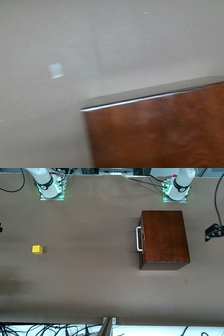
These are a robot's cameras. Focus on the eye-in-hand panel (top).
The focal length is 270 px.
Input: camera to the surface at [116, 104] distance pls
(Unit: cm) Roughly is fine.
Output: 38 cm or so.
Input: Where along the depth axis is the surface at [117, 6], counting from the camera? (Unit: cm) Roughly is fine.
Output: Roughly 59 cm.
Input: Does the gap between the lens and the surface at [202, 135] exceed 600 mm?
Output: No.
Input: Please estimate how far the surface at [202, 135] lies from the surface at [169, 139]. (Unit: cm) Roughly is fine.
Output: It's about 5 cm.
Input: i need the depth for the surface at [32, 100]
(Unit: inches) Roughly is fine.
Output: Its depth is about 23 in.
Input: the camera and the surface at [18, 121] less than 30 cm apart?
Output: No.
